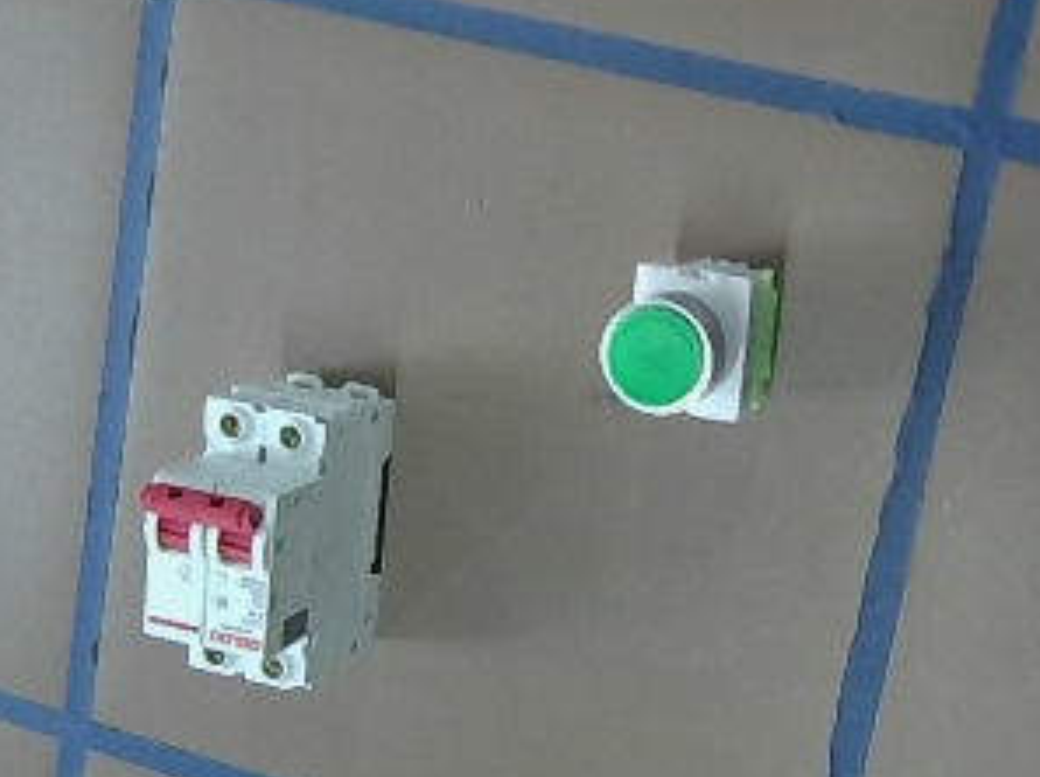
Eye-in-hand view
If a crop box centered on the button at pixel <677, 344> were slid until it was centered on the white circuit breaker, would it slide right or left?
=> left
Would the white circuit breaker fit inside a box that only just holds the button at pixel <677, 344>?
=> no
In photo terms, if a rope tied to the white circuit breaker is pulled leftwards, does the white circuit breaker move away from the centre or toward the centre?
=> away from the centre
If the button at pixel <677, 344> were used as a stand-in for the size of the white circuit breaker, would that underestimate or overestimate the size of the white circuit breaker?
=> underestimate
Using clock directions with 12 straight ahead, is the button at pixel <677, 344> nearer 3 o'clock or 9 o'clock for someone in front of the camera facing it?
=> 9 o'clock
